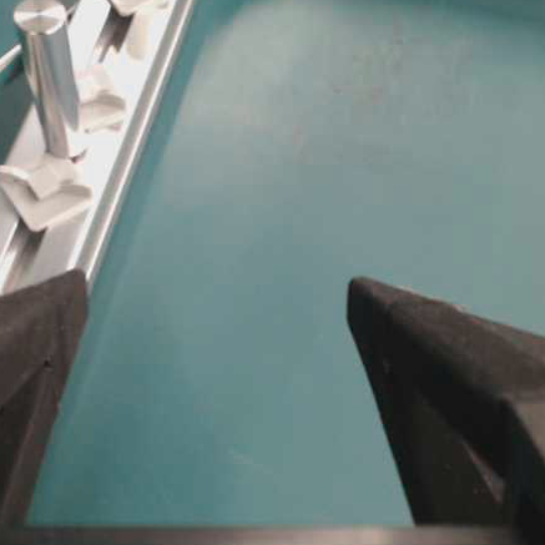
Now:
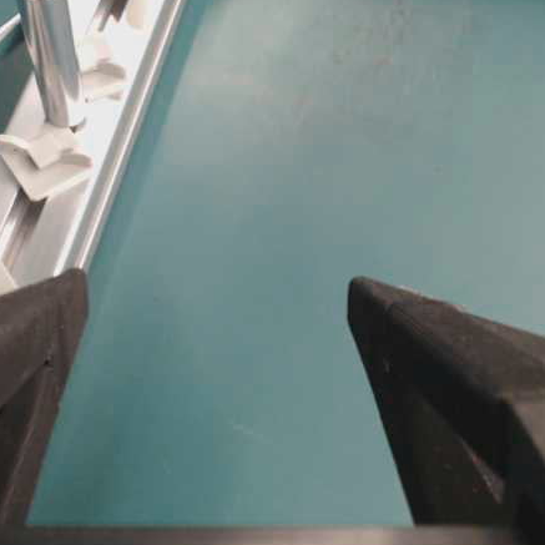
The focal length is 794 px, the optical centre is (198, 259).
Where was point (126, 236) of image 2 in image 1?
[126, 266]
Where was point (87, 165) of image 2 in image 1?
[87, 195]
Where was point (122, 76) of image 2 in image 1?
[122, 107]
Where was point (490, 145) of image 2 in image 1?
[490, 173]
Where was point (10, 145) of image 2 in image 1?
[10, 175]
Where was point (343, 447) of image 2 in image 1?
[346, 478]
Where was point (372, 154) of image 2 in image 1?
[372, 182]
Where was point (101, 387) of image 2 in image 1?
[101, 418]
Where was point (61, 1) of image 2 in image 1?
[62, 35]
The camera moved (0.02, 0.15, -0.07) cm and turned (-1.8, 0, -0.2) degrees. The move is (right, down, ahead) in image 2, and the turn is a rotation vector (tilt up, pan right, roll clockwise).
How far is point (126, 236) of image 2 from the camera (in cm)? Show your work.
Match in image 1: (126, 266)
Lens distortion: small
With the camera's turn undone = (126, 266) rotated by (1.8, 0, 0.2) degrees = (126, 241)
Parallax in y = 241 - 236 = 5 px, too small to triangulate
Depth ~ 23.5 cm
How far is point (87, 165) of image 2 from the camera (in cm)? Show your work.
Match in image 1: (87, 195)
Lens distortion: small
With the camera's turn undone = (87, 195) rotated by (1.8, 0, 0.2) degrees = (87, 169)
Parallax in y = 169 - 165 = 4 px, too small to triangulate
Depth ~ 20.7 cm
